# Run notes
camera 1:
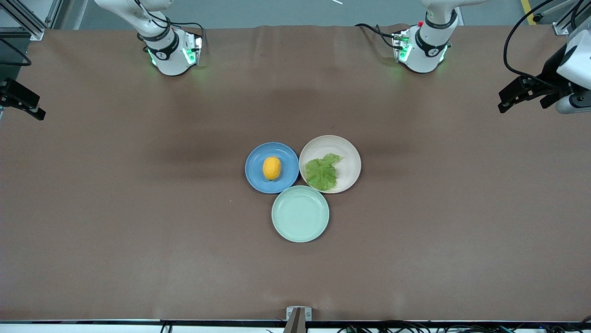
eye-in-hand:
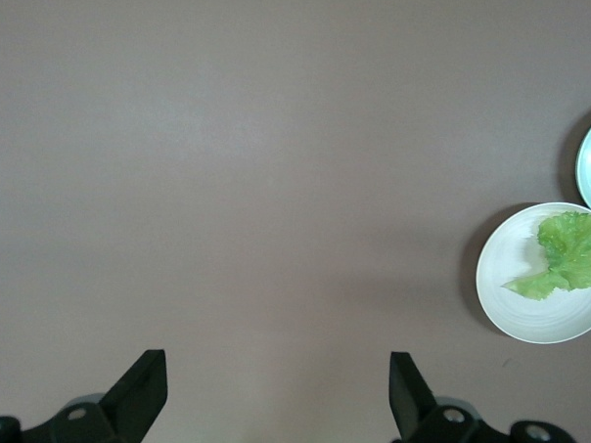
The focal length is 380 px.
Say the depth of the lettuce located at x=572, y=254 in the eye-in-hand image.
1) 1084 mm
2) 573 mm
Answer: 2
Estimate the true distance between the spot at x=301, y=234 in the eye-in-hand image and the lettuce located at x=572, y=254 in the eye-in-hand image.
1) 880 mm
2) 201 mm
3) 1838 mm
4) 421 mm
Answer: 4
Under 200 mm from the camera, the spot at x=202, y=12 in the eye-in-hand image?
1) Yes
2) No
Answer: 2
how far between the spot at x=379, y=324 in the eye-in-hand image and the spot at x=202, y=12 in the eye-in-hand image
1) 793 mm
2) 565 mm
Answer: 2
